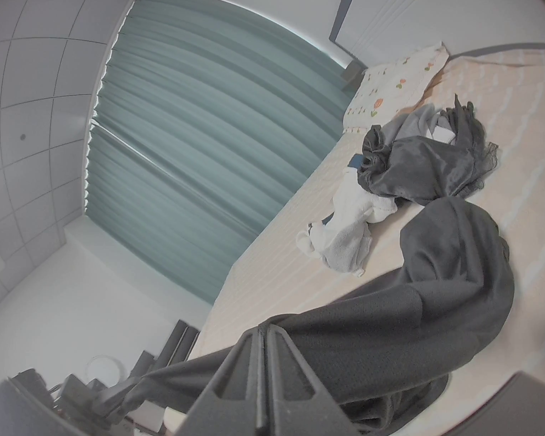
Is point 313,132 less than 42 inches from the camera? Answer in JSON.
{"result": false}
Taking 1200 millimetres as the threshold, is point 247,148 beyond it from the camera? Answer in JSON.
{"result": true}
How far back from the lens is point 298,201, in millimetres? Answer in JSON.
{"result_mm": 1168}
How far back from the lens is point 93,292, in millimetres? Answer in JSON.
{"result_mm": 1831}
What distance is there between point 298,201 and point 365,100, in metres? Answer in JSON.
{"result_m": 0.682}
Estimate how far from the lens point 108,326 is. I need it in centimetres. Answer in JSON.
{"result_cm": 169.0}
